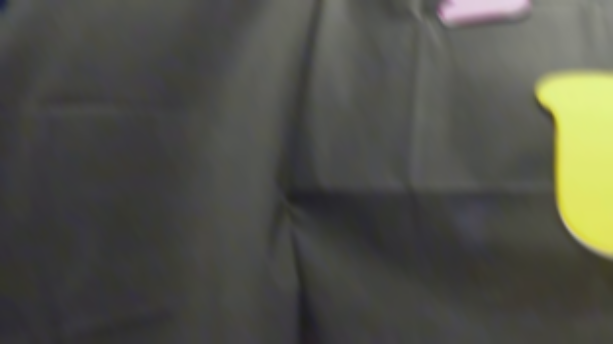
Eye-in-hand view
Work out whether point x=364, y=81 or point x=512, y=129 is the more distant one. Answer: point x=364, y=81
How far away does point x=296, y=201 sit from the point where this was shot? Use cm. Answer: 76.1 cm
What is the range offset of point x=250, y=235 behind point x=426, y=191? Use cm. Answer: 13.9 cm
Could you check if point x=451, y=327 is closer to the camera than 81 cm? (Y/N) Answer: Y
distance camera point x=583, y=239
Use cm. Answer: 36.4 cm
